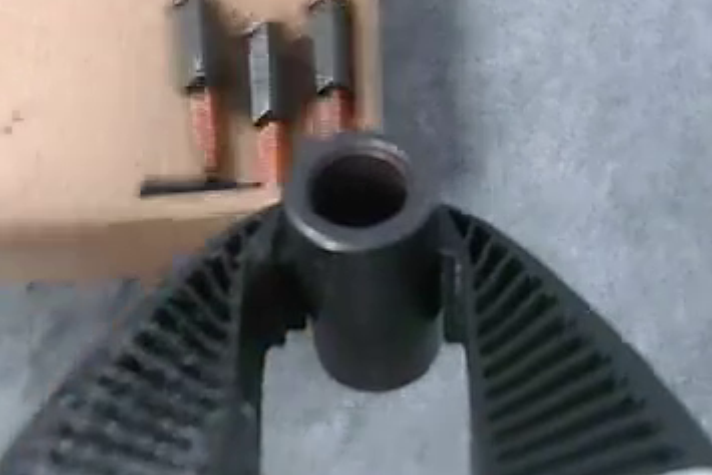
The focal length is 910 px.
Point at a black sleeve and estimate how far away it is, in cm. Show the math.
Location: (360, 267)
Opposite edges: (301, 276), (442, 243)
Span in pixels = sqrt((442 - 301)**2 + (276 - 243)**2) = 145 px
Actual span ~ 1.9 cm
Distance = focal length * actual span / span in pixels = 910 * 1.9 / 145 = 11.9 cm
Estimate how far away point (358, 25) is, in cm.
31.9
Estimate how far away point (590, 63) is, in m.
0.340
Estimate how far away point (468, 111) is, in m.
0.331
